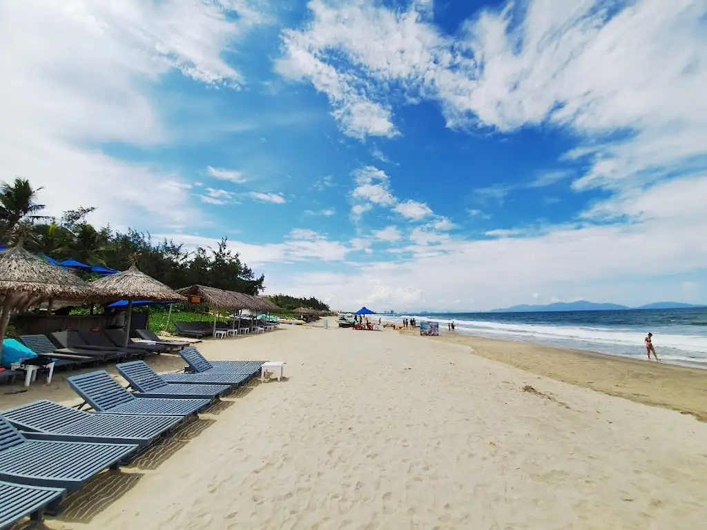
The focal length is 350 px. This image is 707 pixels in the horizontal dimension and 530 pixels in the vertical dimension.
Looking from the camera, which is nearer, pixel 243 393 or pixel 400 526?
pixel 400 526

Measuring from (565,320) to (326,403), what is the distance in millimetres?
71246

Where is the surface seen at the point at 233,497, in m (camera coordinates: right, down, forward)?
(-1.14, 2.21, 3.29)

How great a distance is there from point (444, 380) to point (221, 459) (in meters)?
6.22

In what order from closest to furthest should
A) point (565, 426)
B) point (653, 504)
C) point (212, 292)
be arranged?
point (653, 504)
point (565, 426)
point (212, 292)

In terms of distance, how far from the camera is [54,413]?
13.9 ft

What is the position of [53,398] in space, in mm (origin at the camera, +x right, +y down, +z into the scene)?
(-5417, 2413, 6250)

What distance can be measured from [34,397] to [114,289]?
5.38 m

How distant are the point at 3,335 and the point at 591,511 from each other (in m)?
10.4

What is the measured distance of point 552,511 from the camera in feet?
10.7

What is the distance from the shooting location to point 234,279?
35719mm

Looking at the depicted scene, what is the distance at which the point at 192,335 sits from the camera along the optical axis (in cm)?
1762

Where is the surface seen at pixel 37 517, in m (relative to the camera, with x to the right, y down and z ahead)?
(-2.47, 1.98, 2.71)

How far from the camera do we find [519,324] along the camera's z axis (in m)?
57.7

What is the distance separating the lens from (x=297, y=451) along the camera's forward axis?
14.2ft

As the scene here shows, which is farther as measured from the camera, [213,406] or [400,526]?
[213,406]

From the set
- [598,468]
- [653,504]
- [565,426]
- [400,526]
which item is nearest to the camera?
[400,526]

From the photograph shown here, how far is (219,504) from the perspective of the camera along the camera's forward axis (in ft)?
10.4

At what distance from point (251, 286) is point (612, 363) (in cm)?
3378

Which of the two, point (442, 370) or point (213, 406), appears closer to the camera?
point (213, 406)

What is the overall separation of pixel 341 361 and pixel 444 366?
3.33 meters

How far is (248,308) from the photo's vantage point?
21656mm

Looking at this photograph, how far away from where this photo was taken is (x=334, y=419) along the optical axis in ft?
18.2
